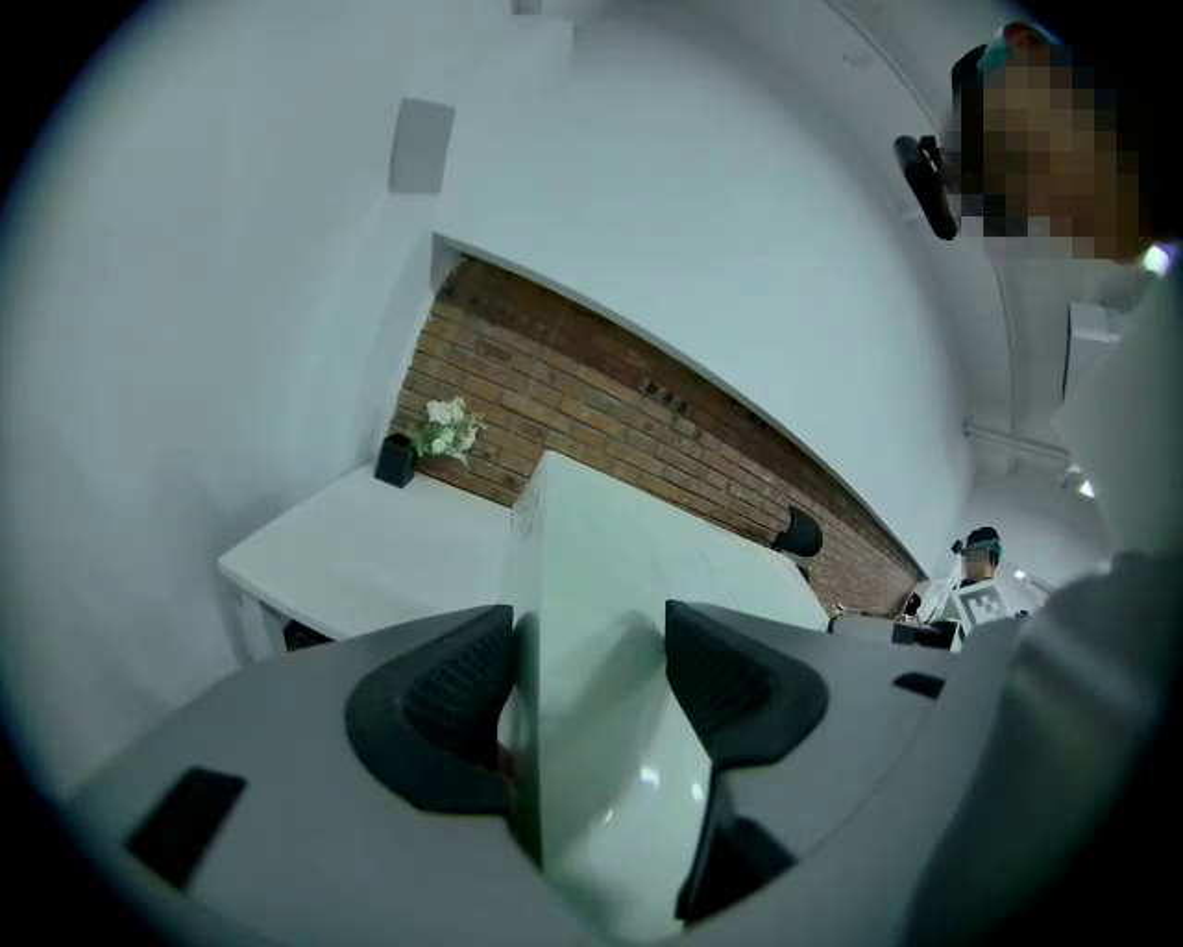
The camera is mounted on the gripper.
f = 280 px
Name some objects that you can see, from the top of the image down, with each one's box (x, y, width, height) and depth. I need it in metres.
white flower plant: [409, 396, 77, 70], 0.693 m
black flower pot: [373, 433, 43, 55], 0.669 m
black chair: [771, 507, 52, 76], 0.956 m

